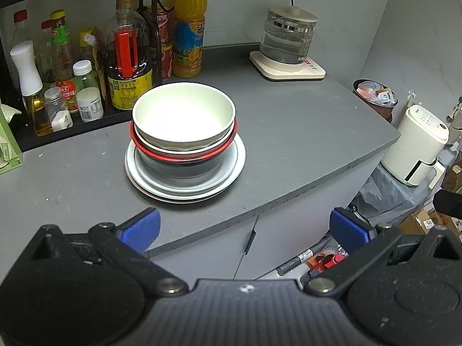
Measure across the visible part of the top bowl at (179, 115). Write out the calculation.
Real span ≈ 15.0 cm
Edges: (133, 120), (235, 112)
Span in the image = √((235 - 133)² + (120 - 112)²) = 102 px
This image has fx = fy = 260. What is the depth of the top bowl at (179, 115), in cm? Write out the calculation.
Distance = focal length × real span / span in the image = 260 × 15.0 / 102 = 38.2 cm
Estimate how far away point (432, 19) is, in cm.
84.8
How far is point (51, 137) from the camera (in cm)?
43.0
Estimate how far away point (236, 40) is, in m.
0.783
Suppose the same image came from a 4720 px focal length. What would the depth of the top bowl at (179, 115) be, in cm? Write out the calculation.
Distance = focal length × real span / span in the image = 4720 × 15.0 / 102 = 694.1 cm
